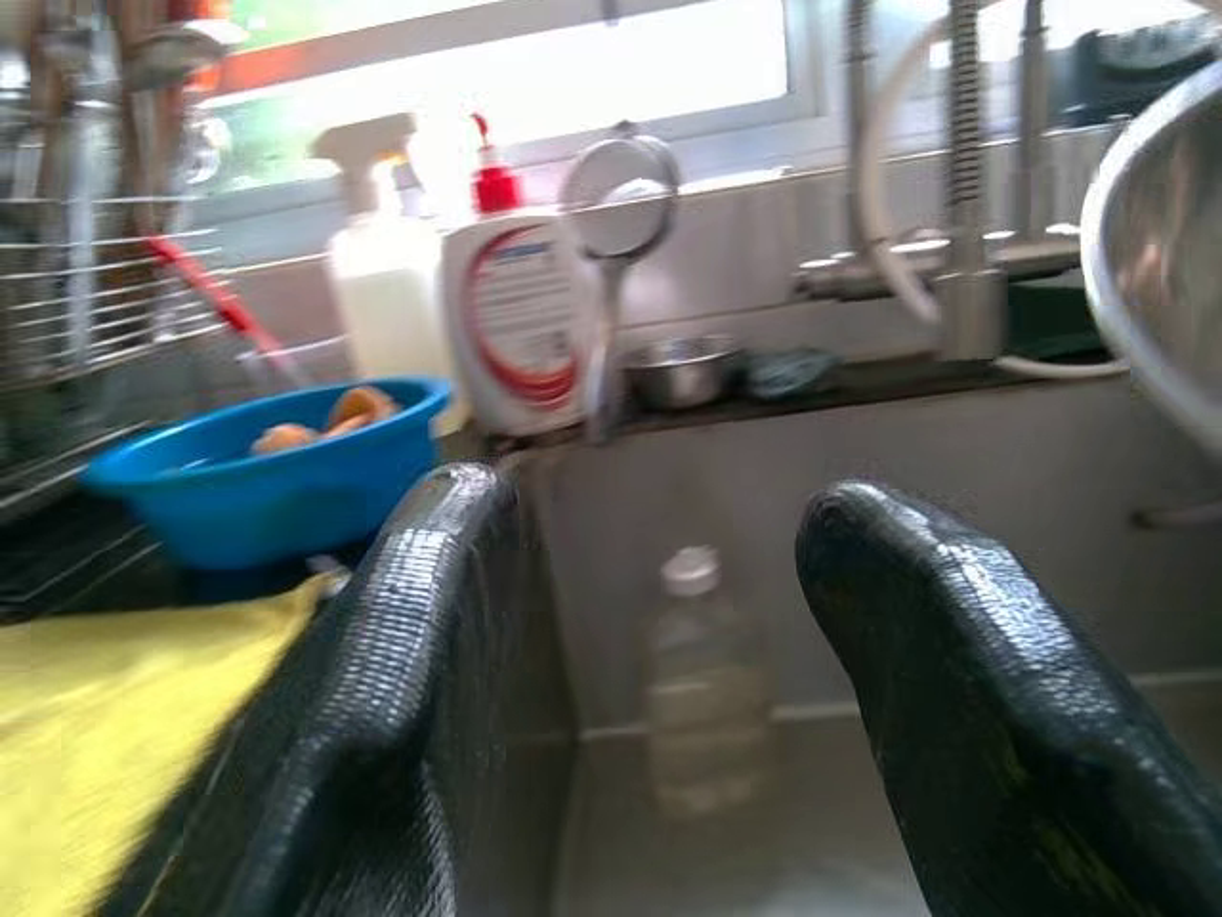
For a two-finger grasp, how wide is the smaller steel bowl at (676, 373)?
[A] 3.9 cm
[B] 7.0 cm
B
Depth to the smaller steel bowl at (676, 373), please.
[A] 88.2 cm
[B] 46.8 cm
B
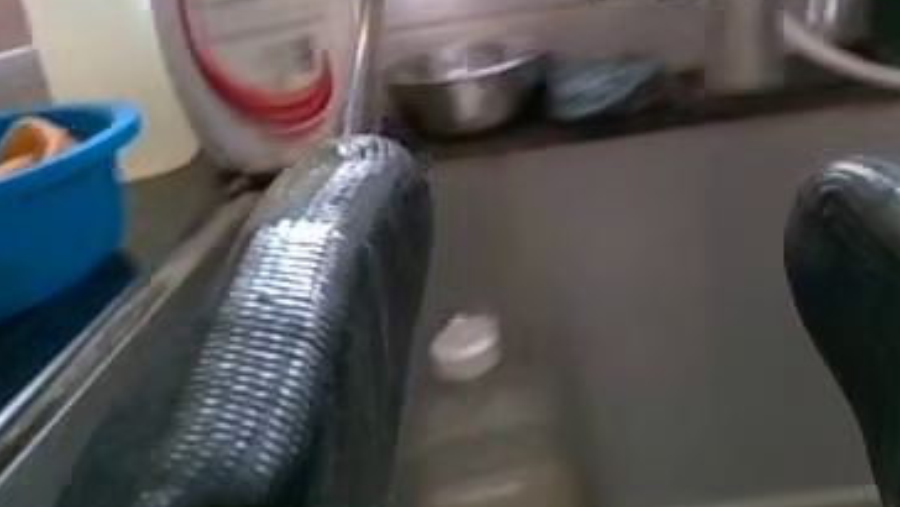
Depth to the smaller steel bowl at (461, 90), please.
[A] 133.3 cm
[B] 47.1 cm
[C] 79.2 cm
B
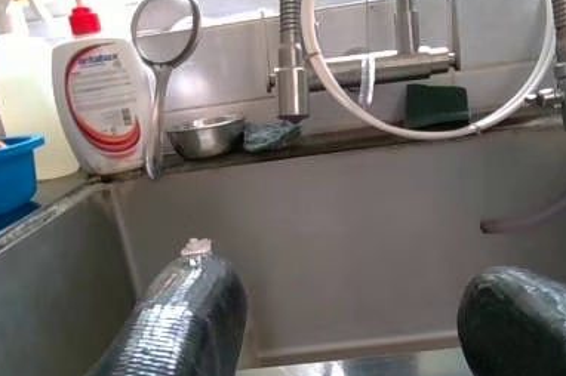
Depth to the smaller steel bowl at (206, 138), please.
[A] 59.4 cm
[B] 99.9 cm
A
